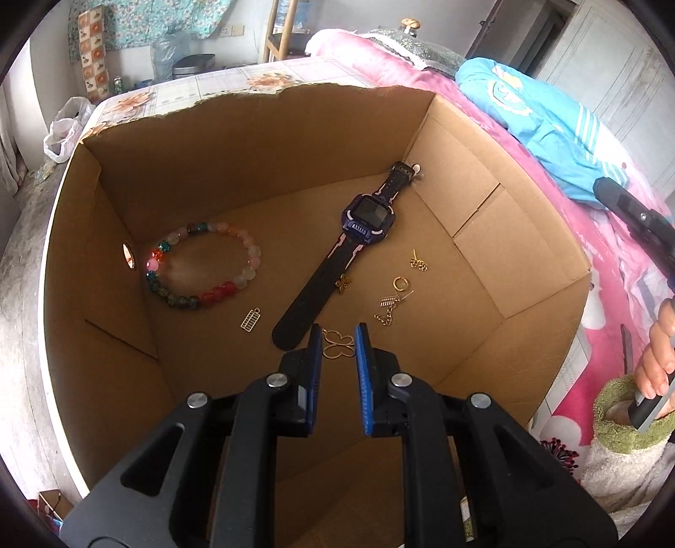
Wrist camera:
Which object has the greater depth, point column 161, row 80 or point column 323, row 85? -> point column 161, row 80
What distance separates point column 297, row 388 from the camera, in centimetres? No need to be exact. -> approximately 8 cm
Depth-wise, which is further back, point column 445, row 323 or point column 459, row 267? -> point column 459, row 267
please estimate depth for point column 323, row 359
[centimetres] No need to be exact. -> approximately 17 cm
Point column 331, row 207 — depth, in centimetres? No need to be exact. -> approximately 24 cm
